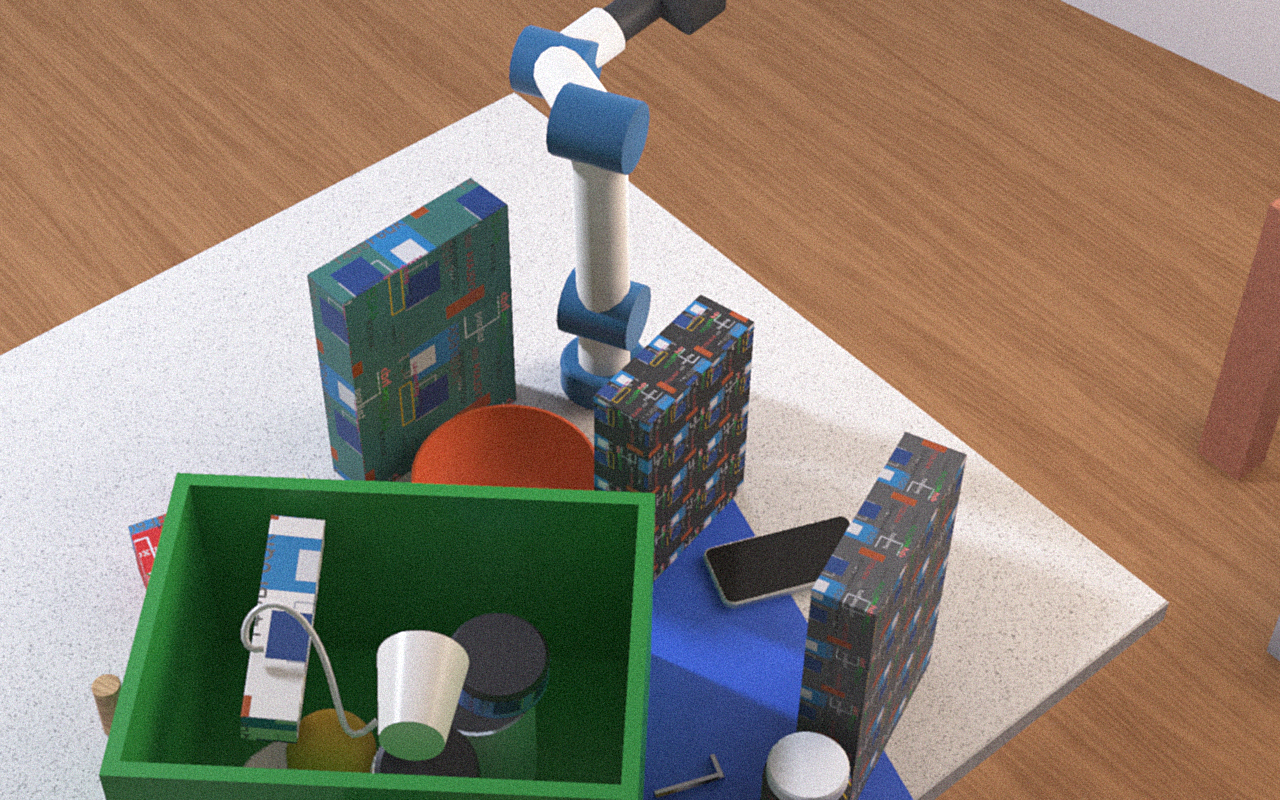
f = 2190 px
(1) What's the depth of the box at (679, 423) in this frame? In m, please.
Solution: 1.92
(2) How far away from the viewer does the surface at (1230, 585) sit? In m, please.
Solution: 3.15
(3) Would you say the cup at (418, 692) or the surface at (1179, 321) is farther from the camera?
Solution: surface at (1179, 321)
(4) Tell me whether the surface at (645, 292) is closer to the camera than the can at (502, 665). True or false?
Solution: false
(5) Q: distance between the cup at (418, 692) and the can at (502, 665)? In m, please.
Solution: 0.11
